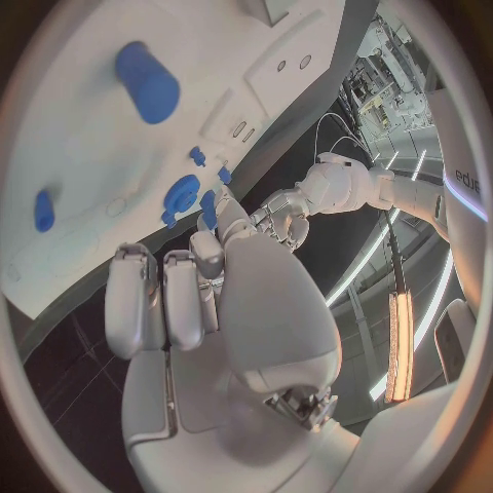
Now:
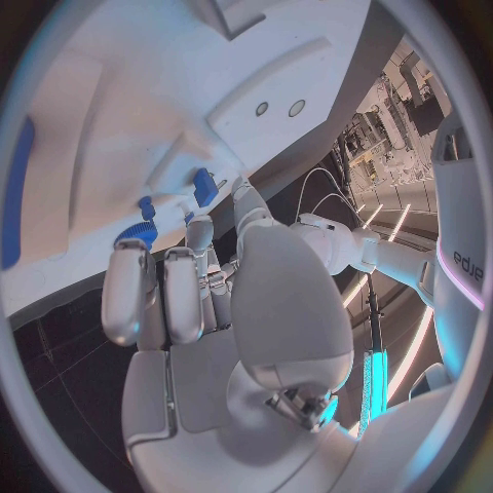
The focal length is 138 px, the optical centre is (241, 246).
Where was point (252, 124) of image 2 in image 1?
[275, 78]
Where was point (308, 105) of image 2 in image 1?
[313, 58]
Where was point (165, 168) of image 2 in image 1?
[216, 117]
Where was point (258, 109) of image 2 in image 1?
[279, 66]
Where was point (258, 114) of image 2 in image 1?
[279, 70]
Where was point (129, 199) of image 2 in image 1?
[184, 150]
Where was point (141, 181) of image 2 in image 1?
[195, 130]
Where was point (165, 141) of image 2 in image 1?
[216, 95]
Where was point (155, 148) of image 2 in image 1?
[209, 101]
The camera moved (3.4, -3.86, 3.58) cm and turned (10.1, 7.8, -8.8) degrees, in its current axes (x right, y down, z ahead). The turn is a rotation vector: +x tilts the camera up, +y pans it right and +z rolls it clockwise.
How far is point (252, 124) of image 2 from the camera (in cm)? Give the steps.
Match in image 1: (275, 78)
Lens distortion: too large to triangulate
Depth ≈ 11.1 cm
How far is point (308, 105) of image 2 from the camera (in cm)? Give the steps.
Match in image 1: (313, 58)
Lens distortion: too large to triangulate
Depth ≈ 12.0 cm
